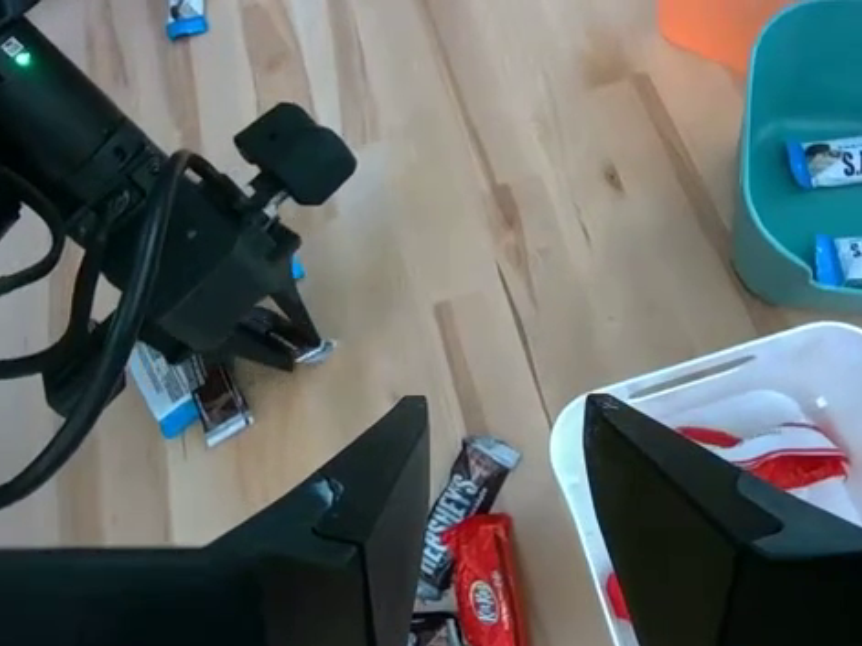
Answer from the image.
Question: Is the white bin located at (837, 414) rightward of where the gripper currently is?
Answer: Yes

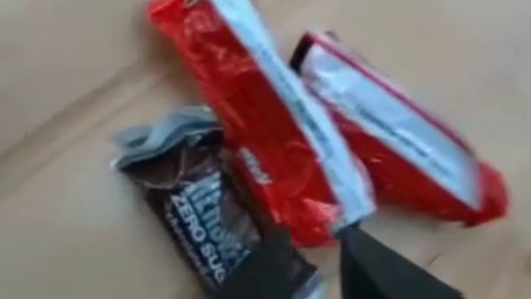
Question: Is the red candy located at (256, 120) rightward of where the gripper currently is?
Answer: No

